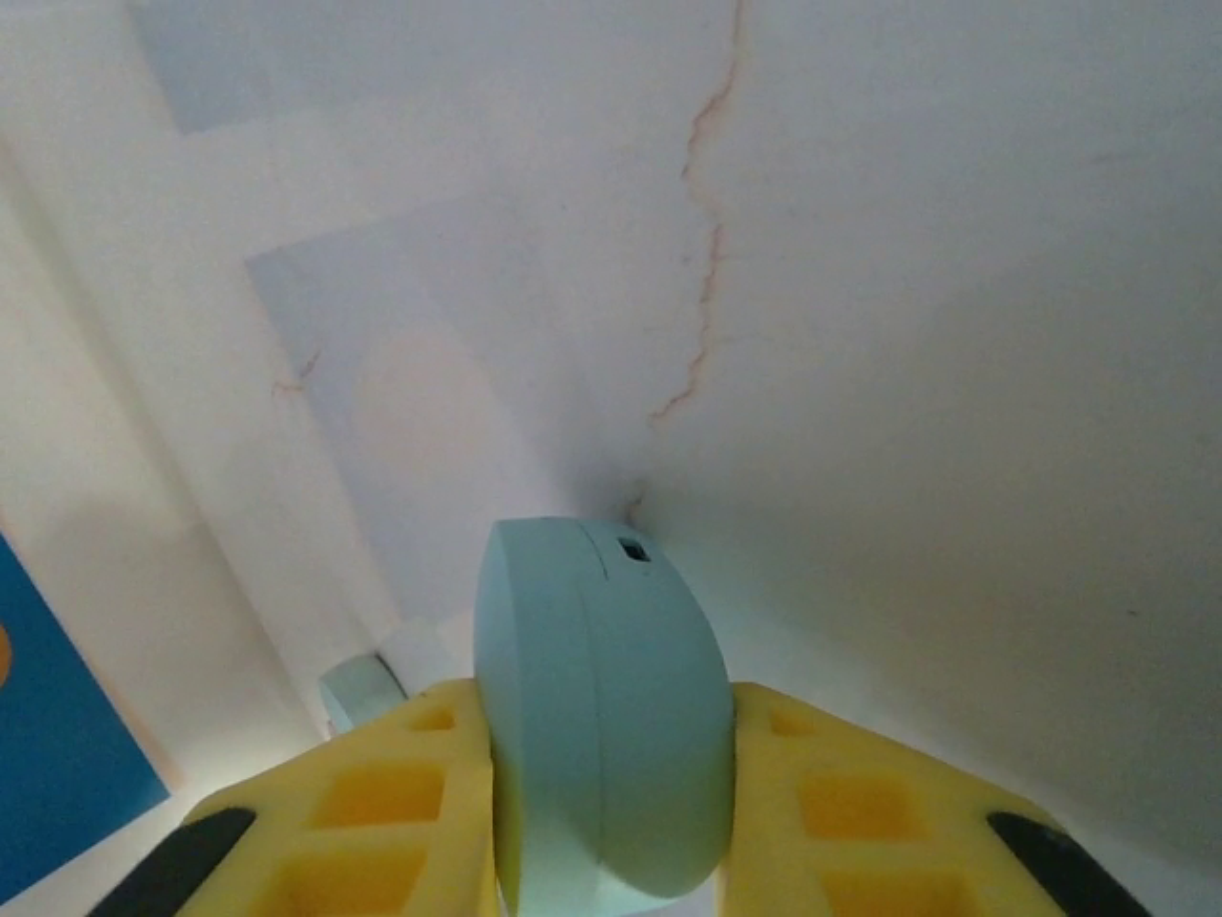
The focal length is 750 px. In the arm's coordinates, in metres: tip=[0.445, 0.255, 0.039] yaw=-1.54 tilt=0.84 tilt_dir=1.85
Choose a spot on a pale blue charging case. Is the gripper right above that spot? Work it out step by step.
Pale blue charging case: pixel (602, 726)
Going straight down, the gripper lands at: (741, 625)
Gap right in the image ≈ 0.008 m (measured in the arm's xy plane; from this camera angle, the point appears left of the landing spot)
Gap up in the image ≈ 0.018 m (measured in the arm's xy plane; from this camera angle, the point appears below the landing spot)
Image right, in the arm's axes = (cos(yaw), sin(yaw)) = (cos(-1.54), sin(-1.54)) = (0.031, -1.000)
Image up, in the arm's axes = (-sin(yaw), cos(yaw)) = (1.000, 0.031)
Move = gap right × image right + gap up × image up = 0.008 × (0.031, -1.000) + 0.018 × (1.000, 0.031) = (0.018, -0.007) m
New position = tip + move = (0.445, 0.255) + (0.018, -0.007) = (0.463, 0.248) m
Length of the move = √(0.018² + (-0.007)²) = 0.019 m
Lined up (within 0.02 m)? 0.019 < 0.02, so yes
